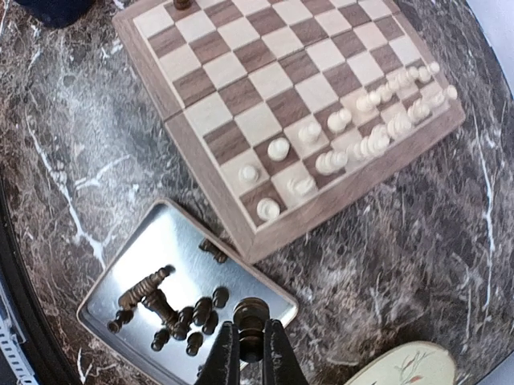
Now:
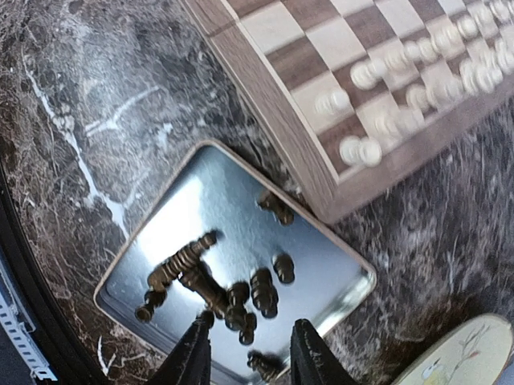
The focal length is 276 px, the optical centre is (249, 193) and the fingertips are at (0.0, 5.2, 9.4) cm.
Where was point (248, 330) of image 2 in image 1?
[194, 344]
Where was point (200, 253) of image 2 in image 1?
[157, 282]
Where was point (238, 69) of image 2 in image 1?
[183, 147]
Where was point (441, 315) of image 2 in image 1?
[372, 342]
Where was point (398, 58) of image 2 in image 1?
[311, 131]
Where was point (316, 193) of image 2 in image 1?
[239, 241]
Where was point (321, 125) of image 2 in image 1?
[243, 190]
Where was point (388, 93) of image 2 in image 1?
[299, 162]
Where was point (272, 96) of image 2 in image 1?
[206, 168]
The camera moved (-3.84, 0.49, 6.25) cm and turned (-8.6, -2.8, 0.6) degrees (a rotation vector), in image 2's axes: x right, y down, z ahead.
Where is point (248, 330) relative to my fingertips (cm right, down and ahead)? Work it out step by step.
Same point in image 1: (194, 344)
Lens distortion: too large to triangulate
Estimated depth ≈ 19.9 cm
Right of the camera ≈ -0.1 cm
Down from the camera ≈ 10.8 cm
Offset = (right, down, depth) - fingertips = (-0.1, 10.8, 19.9) - (0.0, 5.2, 9.4) = (-0.1, 5.6, 10.5) cm
Would closing now pinch that exact spot? no
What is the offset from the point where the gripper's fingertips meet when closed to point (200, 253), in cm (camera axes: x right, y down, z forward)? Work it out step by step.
Same point in image 1: (157, 282)
Lens distortion: too large to triangulate
Estimated depth ≈ 18.7 cm
Right of the camera ≈ -3.4 cm
Down from the camera ≈ 4.2 cm
Offset = (right, down, depth) - fingertips = (-3.4, 4.2, 18.7) - (0.0, 5.2, 9.4) = (-3.4, -1.0, 9.3) cm
Would closing now pinch that exact spot? no
